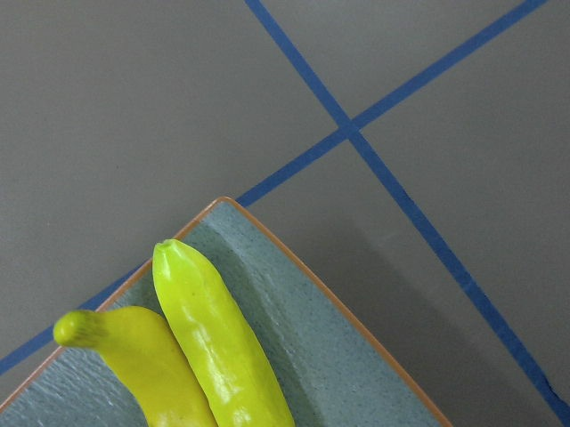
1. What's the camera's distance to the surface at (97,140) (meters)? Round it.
0.34 m.
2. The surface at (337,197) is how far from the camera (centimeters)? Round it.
30 cm.
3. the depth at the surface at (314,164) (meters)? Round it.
0.31 m.
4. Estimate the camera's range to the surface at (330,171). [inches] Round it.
12 in.
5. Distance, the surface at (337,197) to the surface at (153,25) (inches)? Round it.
9 in.
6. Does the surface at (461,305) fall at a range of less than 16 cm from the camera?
No.
